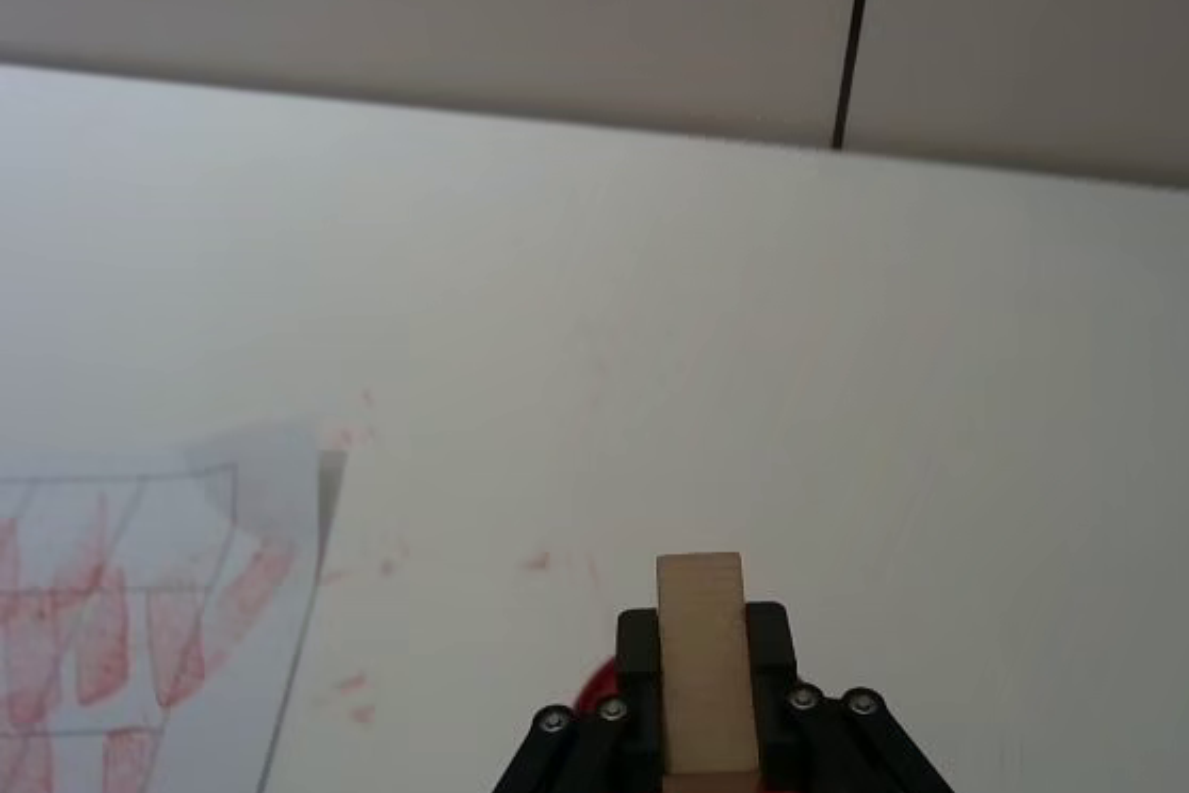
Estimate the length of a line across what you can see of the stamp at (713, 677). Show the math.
Real size ≈ 1.6 cm
Edge pixels: (661, 679), (751, 676)
Size in the image = √((751 − 661)² + (679 − 676)²) = 90 px
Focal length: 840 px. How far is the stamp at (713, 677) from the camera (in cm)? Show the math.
Distance from the camera = focal length × real size / size in the image = 840 × 1.6 / 90 = 14.9 cm
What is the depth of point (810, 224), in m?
0.339
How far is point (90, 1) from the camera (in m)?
0.398
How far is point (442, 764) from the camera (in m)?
0.212
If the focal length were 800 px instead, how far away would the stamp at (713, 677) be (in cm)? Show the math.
Distance from the camera = focal length × real size / size in the image = 800 × 1.6 / 90 = 14.2 cm
